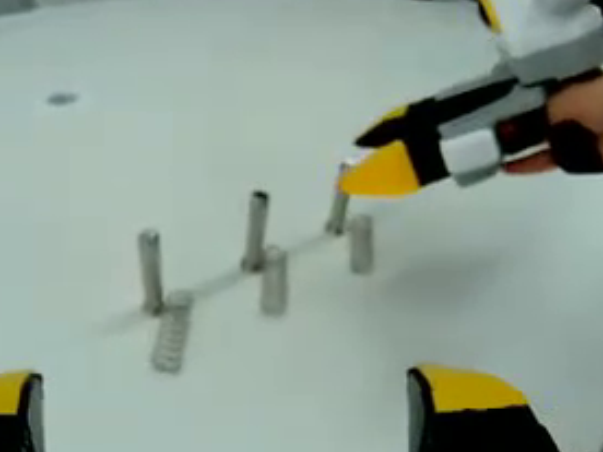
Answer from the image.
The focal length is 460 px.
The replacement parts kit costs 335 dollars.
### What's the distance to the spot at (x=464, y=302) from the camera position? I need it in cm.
about 30.9 cm

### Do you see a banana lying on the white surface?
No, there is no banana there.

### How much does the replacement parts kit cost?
335 dollars

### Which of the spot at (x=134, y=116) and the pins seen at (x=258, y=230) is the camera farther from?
the spot at (x=134, y=116)

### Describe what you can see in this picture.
Metal pegs and coil springs are on a white surface, with a yellow, black and grey gripper-like tool reaching in from the right and yellow-and-black tips at the bottom edge.

